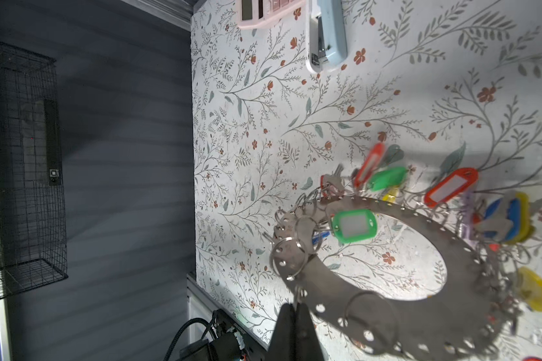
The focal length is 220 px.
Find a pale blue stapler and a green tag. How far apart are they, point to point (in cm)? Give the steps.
Pale blue stapler: pixel (327, 50), depth ≈ 27.4 cm
Green tag: pixel (388, 178), depth ≈ 24.5 cm
Difference in the image plane ≈ 16.3 cm
Depth difference = 27.4 - 24.5 = 2.9 cm
Distance = √(difference in the image plane² + depth difference²) = √(16.3² + 2.9²) = 16.6 cm
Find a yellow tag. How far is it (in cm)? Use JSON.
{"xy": [533, 289], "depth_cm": 18.3}
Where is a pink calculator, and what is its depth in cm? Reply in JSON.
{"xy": [260, 14], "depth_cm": 36.2}
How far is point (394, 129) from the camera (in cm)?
25.2
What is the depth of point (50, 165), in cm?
37.6
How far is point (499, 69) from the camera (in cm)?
19.1
